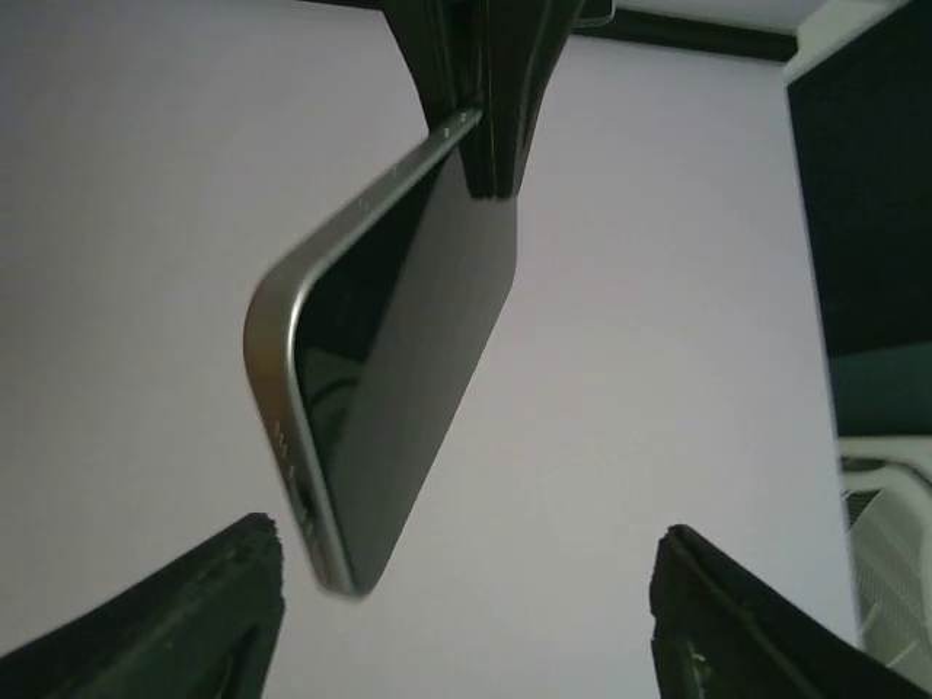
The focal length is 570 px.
Operator: For the TCP to reach the phone at (x=367, y=331), what translation is needed in the TCP frame?
Robot: 1.8 centimeters to the left, 3.1 centimeters up, 1.7 centimeters forward
